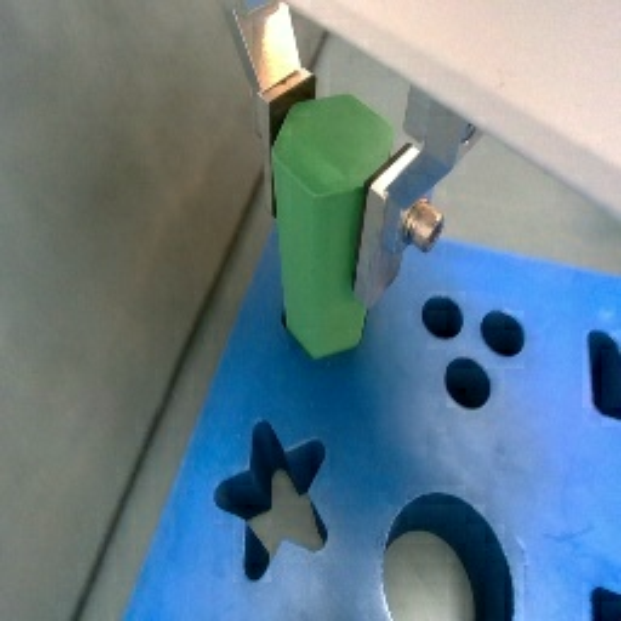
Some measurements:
The spot at pixel column 268, row 163 sits 14.0 cm from the camera.
The range from the camera to the spot at pixel column 605, row 522 is 13.4 cm.
Of the spot at pixel column 197, row 340 and the spot at pixel column 25, row 486, nearest the camera position is the spot at pixel column 25, row 486.
The distance between the camera and the spot at pixel column 47, row 98 comes out to 20.6 cm.
The camera depth at the spot at pixel column 610, row 369 is 16.8 cm.
The camera depth at the spot at pixel column 520, row 280 is 18.2 cm.
Taking depth into account, the spot at pixel column 610, row 369 and the spot at pixel column 47, row 98 are 30.0 cm apart.
